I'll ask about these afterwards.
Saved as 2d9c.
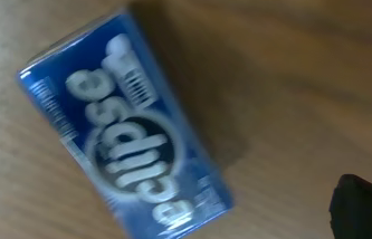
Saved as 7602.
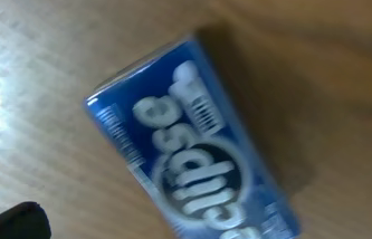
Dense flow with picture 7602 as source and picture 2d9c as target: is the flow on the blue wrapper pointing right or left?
left
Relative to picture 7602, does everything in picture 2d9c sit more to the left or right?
left
